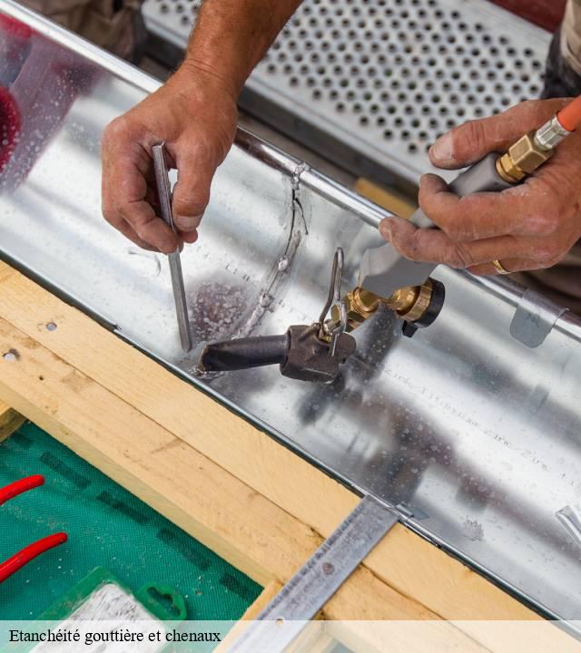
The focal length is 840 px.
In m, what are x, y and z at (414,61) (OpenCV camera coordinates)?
(0.24, -0.51, 1.63)

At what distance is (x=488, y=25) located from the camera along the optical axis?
1.66 meters

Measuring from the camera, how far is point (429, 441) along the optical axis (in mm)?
1072

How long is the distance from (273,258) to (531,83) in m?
0.74

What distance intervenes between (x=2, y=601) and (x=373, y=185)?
1053 millimetres

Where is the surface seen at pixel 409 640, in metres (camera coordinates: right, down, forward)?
(0.10, 0.27, 0.73)

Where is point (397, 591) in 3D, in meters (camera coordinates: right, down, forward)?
(0.10, 0.24, 0.76)

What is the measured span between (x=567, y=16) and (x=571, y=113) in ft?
2.40

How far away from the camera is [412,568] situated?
78 cm

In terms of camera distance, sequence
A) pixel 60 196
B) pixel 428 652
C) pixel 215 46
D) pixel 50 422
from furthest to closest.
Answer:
pixel 60 196 → pixel 215 46 → pixel 50 422 → pixel 428 652

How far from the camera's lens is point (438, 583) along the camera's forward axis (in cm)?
77

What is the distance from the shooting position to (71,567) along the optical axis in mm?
855

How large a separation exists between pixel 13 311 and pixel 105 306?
0.76 ft

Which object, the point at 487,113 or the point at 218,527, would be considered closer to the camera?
the point at 218,527

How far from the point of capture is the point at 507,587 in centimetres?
89

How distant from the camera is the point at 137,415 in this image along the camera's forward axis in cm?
86

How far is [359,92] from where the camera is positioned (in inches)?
63.4

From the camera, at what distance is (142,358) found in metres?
0.91

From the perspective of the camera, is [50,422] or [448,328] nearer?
[50,422]

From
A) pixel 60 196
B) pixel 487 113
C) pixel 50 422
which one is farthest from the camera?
pixel 487 113

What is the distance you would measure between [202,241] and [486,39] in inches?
31.5

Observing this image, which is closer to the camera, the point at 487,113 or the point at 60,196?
the point at 60,196

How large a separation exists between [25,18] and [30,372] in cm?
57
